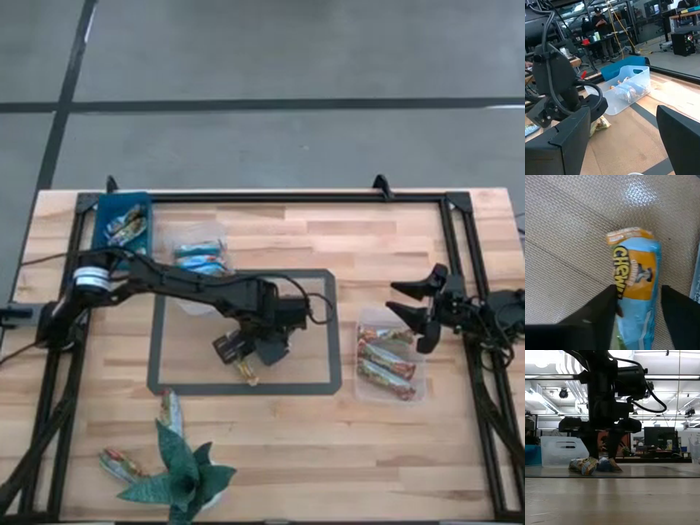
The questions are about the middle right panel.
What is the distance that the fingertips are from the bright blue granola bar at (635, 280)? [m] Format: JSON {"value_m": 0.021}
